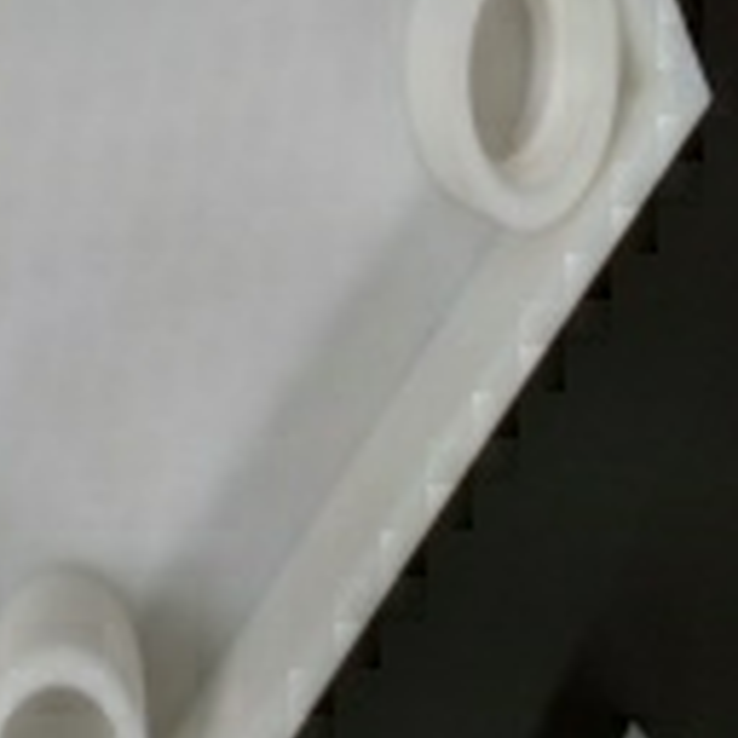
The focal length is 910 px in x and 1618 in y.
Operator: How far back from the lens is the raised round collar near <521, 60>? (in cm) Digits only.
Robot: 19.3
Operator: By how much does the camera's distance to pixel <221, 567> exceed its distance to pixel <8, 683>? (in cm) Digits only.
Robot: 3.1
Operator: Tell me how far into the scene pixel <608, 210> sits, measured from the camera. (in cm) Digits only.
Robot: 17.5
Operator: what is distance between pixel <556, 31> and the raised round collar near <521, 60>
(in cm) Digits only.
Robot: 1.3
Operator: Is pixel <556, 31> less than 8.4 centimetres out from the lens?
Robot: no
Operator: In this picture, how far from the camera is pixel <562, 72>? (in cm) Digits only.
Robot: 18.2
